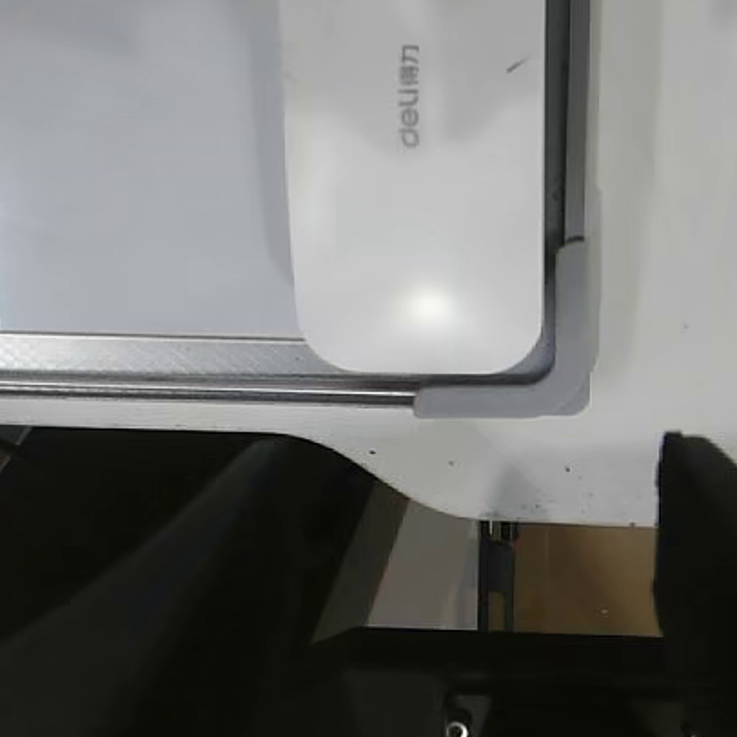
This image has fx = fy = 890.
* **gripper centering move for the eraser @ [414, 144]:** left 1 cm; up 2 cm
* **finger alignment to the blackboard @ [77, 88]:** left 10 cm; up 3 cm
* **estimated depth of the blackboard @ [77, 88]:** 24 cm
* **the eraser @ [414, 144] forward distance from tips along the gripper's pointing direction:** 10 cm
